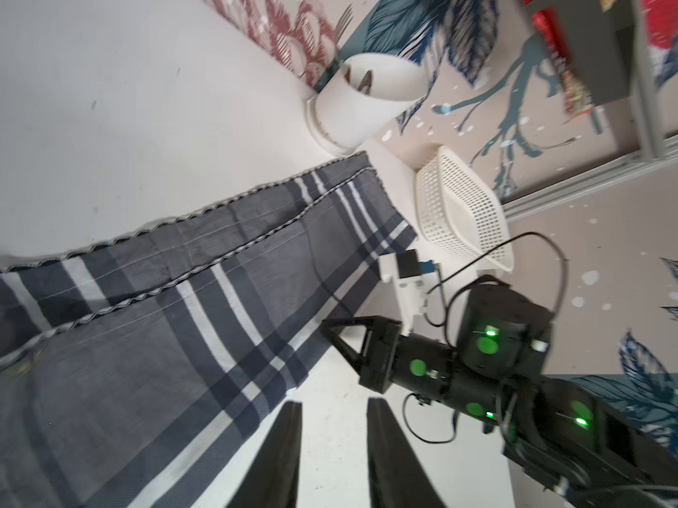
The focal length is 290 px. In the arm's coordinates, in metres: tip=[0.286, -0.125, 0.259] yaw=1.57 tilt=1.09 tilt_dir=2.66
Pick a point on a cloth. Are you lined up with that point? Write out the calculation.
Cloth: pixel (156, 337)
Going straight down, the gripper lands at: (159, 398)
Offset right in the image ≈ -0.014 m
Offset up in the image ≈ 0.050 m
Image right, in the arm's axes = (cos(yaw), sin(yaw)) = (cos(1.57), sin(1.57)) = (0.001, 1.000)
Image up, in the arm's axes = (-sin(yaw), cos(yaw)) = (-1.000, 0.001)
Move = offset right × image right + offset up × image up = -0.014 × (0.001, 1.000) + 0.050 × (-1.000, 0.001) = (-0.050, -0.014) m
Goal = tip + move = (0.286, -0.125) + (-0.050, -0.014) = (0.236, -0.139) m
Distance to move = √((-0.050)² + (-0.014)²) = 0.052 m
Lined up (within 0.02 m)? 0.052 ≥ 0.02, so no
